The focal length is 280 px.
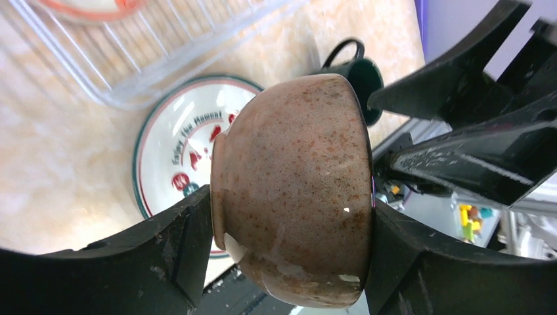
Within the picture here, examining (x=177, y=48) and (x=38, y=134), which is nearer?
(x=38, y=134)

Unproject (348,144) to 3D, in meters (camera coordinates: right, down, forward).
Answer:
(0.025, -0.005, 0.111)

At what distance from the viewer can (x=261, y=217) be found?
11.1 centimetres

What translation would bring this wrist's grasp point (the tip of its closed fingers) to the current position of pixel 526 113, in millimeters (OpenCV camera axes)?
(134, -44, 5)

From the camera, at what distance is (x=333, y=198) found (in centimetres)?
10.6

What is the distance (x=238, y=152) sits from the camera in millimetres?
120

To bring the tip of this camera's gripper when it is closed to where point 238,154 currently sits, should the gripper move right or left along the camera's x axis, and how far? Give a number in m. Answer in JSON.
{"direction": "left", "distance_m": 0.019}

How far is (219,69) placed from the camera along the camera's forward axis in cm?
32.5

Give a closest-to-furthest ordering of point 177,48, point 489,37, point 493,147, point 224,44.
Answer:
point 493,147, point 489,37, point 177,48, point 224,44

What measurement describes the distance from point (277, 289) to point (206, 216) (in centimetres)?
4.4

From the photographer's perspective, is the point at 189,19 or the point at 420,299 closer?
the point at 420,299

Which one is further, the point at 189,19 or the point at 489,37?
the point at 189,19

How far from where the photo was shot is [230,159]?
121 millimetres

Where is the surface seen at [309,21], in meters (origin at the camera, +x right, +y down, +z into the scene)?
(0.039, -0.199, 0.414)

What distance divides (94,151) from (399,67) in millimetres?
554

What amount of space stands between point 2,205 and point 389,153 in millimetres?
531

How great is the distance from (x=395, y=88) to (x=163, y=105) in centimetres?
20.7

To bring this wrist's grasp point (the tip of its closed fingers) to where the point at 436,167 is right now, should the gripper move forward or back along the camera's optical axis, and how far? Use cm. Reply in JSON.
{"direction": "forward", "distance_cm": 3.1}

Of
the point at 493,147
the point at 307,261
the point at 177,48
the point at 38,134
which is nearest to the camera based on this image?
the point at 307,261

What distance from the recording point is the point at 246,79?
34.9cm

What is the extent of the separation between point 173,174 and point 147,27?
0.147 meters

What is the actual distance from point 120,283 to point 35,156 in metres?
0.232

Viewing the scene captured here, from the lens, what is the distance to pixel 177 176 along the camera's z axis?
29.2 centimetres

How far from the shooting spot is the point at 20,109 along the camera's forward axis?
21.8cm

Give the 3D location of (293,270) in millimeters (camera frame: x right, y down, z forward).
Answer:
(4, 44, 110)

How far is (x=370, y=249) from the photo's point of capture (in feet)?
0.363

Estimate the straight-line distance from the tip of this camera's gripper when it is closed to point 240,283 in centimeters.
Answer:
25.0
